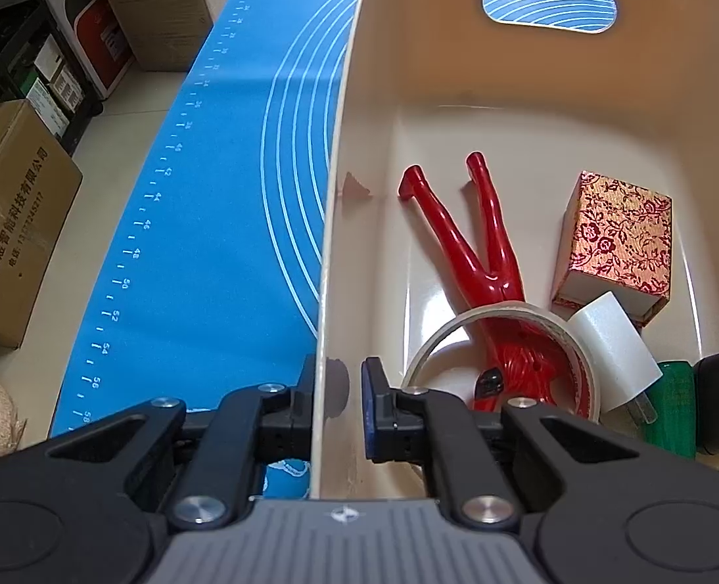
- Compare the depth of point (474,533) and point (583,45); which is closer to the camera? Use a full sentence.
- In the comparison between point (474,533) and point (583,45), the closer to the camera is point (474,533).
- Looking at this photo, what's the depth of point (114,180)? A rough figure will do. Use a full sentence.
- The distance from the camera to point (114,180) comes out to 854 millimeters.
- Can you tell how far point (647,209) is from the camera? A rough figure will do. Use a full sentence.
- Seen from the camera, point (647,209) lies at a depth of 206 millimeters.
